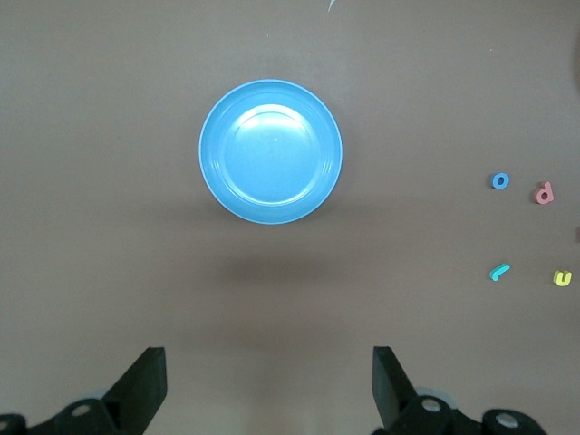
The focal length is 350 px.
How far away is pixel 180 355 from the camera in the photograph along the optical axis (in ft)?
1.889

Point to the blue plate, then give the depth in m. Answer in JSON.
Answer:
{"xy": [271, 152], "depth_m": 0.502}

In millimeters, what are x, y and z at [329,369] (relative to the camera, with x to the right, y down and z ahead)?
(62, 250, 593)

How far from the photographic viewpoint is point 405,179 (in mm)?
524

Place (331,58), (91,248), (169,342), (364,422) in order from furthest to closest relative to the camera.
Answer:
(364,422)
(169,342)
(91,248)
(331,58)

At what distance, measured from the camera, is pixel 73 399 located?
23.09 inches

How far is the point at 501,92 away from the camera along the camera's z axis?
1.640 ft

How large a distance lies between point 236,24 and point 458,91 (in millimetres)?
321

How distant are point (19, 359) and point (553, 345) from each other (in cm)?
89.6

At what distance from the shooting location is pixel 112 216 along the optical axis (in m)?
0.517

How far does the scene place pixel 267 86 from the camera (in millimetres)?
471

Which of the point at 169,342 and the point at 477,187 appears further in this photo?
the point at 169,342

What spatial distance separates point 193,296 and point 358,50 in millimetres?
437

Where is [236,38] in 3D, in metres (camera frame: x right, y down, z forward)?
(-0.075, -0.246, 0.469)

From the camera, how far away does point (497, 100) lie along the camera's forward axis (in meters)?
0.502

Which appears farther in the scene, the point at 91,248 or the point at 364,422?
the point at 364,422

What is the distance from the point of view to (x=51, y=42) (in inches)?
18.09

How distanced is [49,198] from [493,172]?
65.9cm
